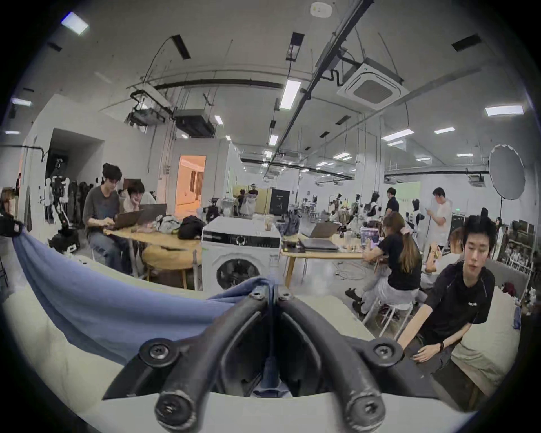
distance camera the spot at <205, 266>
It's about 44.5 inches away.
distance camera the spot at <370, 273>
It's about 96.7 inches away.
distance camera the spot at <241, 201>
It's about 218.7 inches away.
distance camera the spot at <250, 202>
It's about 213.4 inches away.
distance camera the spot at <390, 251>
It's about 38.0 inches away.
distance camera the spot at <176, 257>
It's about 55.5 inches away.
